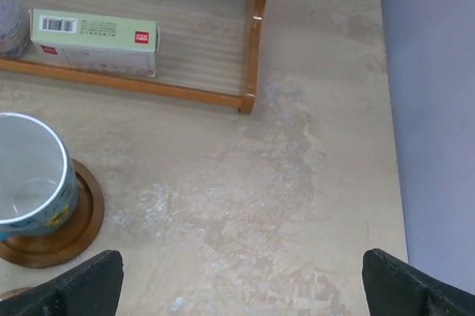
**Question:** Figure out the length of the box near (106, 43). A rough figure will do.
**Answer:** approximately 11cm

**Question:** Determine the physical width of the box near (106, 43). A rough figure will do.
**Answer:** approximately 5cm

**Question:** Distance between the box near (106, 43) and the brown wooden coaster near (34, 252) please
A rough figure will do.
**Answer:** approximately 20cm

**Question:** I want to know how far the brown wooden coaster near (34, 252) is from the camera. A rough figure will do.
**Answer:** approximately 36cm

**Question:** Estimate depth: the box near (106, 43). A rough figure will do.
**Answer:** approximately 37cm

